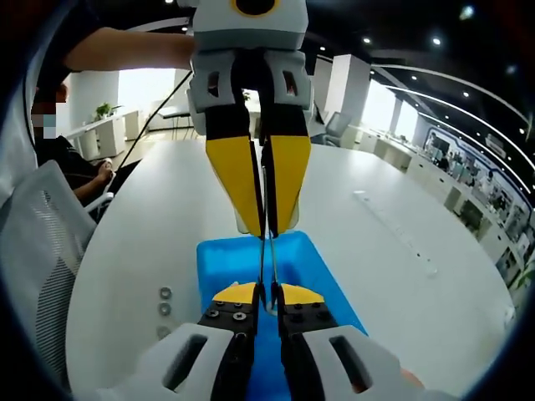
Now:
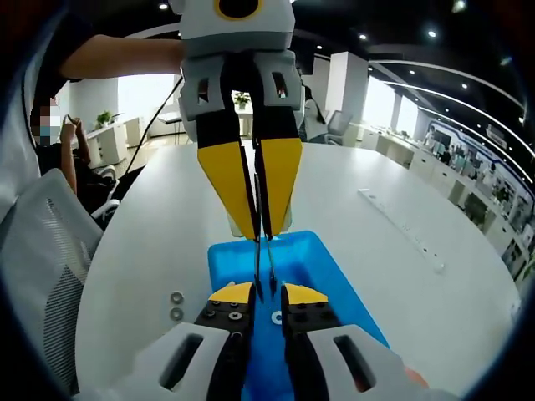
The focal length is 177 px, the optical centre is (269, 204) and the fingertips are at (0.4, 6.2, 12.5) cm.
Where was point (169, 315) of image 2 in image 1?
[157, 310]
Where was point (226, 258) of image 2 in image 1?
[216, 255]
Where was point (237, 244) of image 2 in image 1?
[228, 241]
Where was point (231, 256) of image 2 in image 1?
[220, 253]
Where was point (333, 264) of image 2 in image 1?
[322, 266]
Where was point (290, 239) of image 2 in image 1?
[283, 239]
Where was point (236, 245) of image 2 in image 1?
[227, 242]
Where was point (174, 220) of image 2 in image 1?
[167, 216]
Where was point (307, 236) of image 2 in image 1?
[298, 237]
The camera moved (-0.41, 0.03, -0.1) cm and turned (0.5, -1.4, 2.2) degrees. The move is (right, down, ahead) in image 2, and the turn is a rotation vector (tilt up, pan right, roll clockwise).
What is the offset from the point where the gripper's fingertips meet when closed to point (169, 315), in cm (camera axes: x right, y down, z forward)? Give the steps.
Same point in image 1: (157, 310)
Lens distortion: too large to triangulate
Depth by eye: about 13.9 cm
Right of the camera: about -10.7 cm
Down from the camera: about 11.9 cm
From the fingertips = (right, down, depth) - fingertips = (-10.7, 11.9, 13.9) - (0.4, 6.2, 12.5) = (-11.1, 5.7, 1.4) cm
If I closed now, would that point be between the fingertips? no
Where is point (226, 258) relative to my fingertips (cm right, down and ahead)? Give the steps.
Same point in image 1: (216, 255)
Lens distortion: small
Without the rotation = (216, 255) rotated by (-0.5, 1.4, -2.2) degrees = (223, 258)
Disparity in x = 223 - 226 = -3 px, too small to triangulate
Depth by eye: about 17.4 cm
Right of the camera: about -4.4 cm
Down from the camera: about 5.6 cm
From the fingertips = (right, down, depth) - fingertips = (-4.4, 5.6, 17.4) - (0.4, 6.2, 12.5) = (-4.8, -0.6, 4.9) cm
If I closed now, would that point be between the fingertips? no
